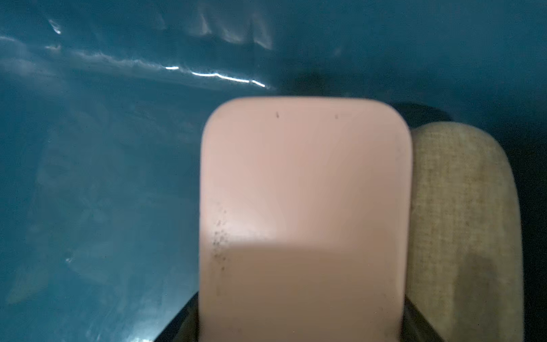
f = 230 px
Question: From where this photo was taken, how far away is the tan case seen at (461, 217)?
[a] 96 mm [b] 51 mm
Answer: [a]

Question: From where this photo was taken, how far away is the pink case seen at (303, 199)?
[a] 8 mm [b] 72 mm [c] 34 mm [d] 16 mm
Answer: [b]

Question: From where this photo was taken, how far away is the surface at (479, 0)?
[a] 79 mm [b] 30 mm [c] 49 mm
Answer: [a]

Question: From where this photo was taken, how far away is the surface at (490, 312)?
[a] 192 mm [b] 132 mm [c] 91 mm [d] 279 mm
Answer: [c]

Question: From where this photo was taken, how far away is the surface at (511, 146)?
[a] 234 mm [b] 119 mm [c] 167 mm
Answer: [b]

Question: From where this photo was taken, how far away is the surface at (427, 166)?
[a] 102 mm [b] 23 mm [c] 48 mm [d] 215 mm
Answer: [a]

